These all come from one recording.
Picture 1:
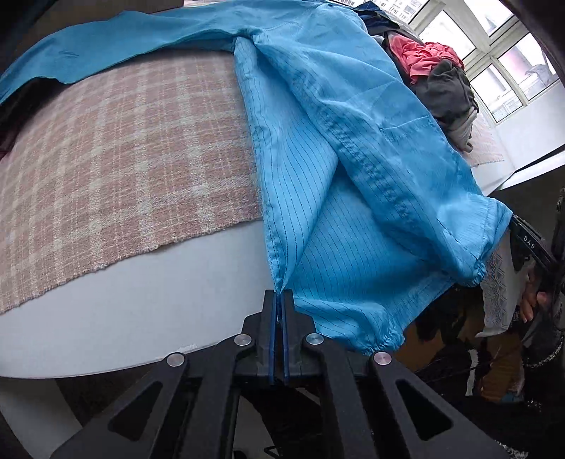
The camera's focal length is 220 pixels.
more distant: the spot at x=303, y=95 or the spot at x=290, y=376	the spot at x=303, y=95
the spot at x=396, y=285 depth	17 centimetres
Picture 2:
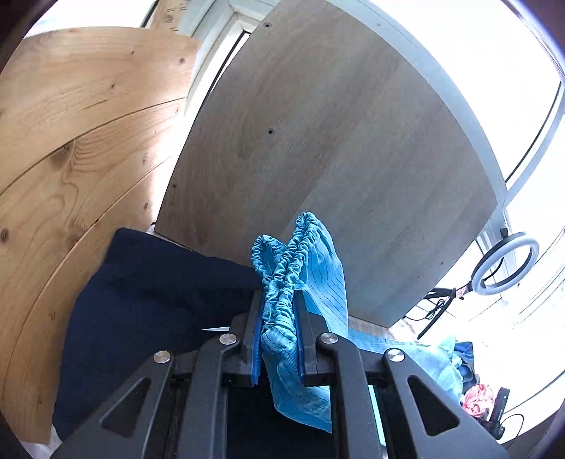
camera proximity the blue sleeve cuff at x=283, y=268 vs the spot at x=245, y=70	the blue sleeve cuff at x=283, y=268
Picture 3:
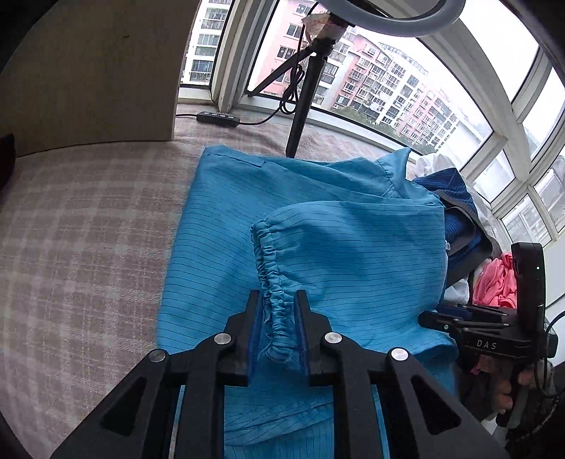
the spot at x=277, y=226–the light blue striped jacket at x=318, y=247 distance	3 centimetres
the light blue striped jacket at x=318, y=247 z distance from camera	15 centimetres
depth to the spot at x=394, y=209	20 centimetres
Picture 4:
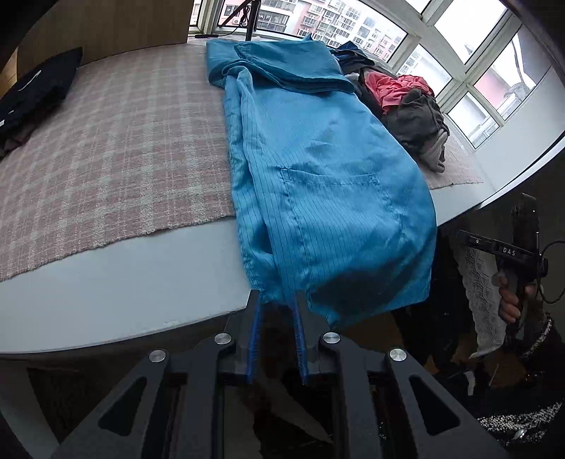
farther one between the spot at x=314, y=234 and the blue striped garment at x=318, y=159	the blue striped garment at x=318, y=159
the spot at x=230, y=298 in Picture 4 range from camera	15 centimetres
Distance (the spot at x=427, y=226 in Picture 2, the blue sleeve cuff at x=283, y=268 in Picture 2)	33 centimetres
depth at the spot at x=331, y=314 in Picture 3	15 centimetres
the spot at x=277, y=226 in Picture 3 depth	14 centimetres
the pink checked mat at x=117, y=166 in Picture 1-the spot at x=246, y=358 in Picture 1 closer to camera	the spot at x=246, y=358 in Picture 1
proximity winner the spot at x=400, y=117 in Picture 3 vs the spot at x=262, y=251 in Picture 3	the spot at x=262, y=251 in Picture 3
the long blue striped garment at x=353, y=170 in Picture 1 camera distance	17 centimetres
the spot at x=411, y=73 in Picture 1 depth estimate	29 centimetres
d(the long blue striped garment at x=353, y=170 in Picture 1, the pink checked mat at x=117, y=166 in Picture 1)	21 centimetres
